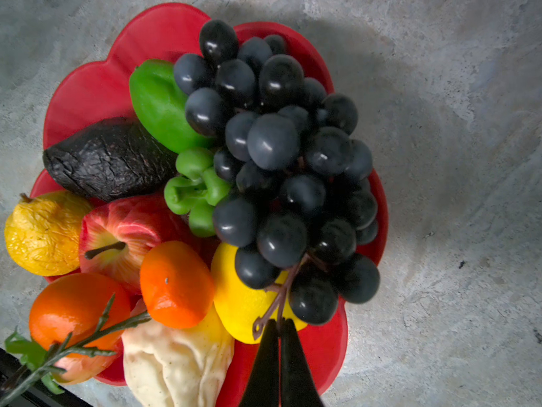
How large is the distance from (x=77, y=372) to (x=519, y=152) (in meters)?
0.297

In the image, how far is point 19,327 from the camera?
0.879 ft

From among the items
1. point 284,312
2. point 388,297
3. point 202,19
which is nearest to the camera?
point 284,312

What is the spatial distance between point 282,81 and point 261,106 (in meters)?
0.015

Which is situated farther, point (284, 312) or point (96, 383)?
point (96, 383)

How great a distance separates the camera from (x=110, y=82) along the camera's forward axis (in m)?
0.168

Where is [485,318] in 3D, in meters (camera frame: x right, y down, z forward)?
(0.143, 0.072, 0.149)

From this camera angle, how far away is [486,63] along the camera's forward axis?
14.2cm

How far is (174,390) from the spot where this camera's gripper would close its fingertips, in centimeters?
7.7

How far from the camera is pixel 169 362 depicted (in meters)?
0.128

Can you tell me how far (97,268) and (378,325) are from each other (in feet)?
0.627

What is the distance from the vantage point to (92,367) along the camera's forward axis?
14.2 cm

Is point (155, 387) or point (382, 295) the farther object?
point (382, 295)

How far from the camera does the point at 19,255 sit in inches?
5.91

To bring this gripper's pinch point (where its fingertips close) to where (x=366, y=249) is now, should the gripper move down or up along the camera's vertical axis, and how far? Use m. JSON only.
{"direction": "up", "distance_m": 0.026}

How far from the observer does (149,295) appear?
113mm

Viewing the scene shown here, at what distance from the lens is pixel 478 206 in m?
0.147

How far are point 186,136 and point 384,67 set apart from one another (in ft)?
0.471

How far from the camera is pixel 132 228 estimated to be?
13.9 centimetres

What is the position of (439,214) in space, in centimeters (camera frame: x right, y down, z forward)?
(11.5, 0.7, 15.3)

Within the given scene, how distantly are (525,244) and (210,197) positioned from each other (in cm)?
19.9

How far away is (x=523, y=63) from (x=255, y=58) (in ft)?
0.559

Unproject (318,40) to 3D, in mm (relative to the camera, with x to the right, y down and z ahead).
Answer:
(36, -114, 168)

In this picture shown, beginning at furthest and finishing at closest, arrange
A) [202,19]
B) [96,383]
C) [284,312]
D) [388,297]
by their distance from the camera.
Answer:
[96,383], [388,297], [202,19], [284,312]

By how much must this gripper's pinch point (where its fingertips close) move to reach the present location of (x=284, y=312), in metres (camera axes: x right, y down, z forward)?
(0.005, 0.001, 0.018)

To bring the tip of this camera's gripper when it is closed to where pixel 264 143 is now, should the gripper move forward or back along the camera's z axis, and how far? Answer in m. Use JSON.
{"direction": "back", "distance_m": 0.017}

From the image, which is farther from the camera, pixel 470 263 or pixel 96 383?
pixel 96 383
